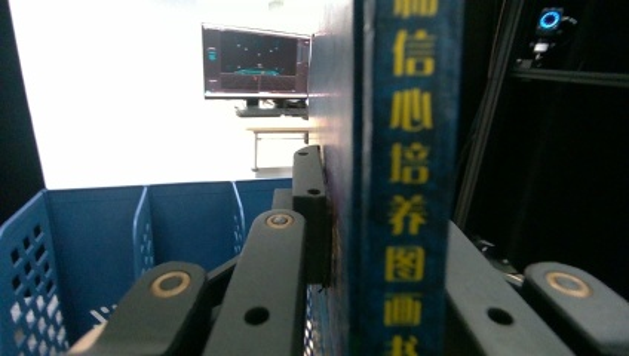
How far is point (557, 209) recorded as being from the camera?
53.70 inches

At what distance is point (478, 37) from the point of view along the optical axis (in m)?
1.403

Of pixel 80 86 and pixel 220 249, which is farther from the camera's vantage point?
pixel 80 86

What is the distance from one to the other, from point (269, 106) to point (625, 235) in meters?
1.649

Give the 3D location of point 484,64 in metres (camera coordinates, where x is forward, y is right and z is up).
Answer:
(1.436, 0.762, 0.511)

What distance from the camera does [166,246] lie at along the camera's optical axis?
33.7 cm

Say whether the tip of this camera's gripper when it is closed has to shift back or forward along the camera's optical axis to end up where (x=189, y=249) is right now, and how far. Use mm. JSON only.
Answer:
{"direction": "forward", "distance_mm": 235}

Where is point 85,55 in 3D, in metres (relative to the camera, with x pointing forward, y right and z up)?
(1.433, -1.028, 0.551)

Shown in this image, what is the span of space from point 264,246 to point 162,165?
1.864 meters

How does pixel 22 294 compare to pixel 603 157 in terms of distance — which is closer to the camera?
pixel 22 294

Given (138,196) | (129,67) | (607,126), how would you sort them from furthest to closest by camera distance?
(129,67) → (607,126) → (138,196)

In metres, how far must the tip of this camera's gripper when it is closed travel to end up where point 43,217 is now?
0.302

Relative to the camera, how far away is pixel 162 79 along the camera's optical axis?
1.624 metres

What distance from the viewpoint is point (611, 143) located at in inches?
46.04

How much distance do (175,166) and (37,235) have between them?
5.226 ft

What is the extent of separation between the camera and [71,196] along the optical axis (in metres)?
0.294

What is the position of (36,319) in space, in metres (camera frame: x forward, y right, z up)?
(0.260, -0.226, -0.115)

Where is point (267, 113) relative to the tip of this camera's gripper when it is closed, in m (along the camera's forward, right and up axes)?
(1.581, -0.255, 0.342)

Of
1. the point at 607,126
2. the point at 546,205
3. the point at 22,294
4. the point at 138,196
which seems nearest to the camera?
the point at 22,294

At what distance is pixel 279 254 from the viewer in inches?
2.62

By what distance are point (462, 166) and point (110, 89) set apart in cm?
174.7

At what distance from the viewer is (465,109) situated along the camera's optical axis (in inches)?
61.41

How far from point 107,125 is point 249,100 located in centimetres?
70.1

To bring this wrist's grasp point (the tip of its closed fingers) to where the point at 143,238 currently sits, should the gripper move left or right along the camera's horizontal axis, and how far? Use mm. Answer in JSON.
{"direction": "left", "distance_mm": 157}

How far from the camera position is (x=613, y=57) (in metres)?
1.134

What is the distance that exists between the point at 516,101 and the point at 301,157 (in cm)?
159.2
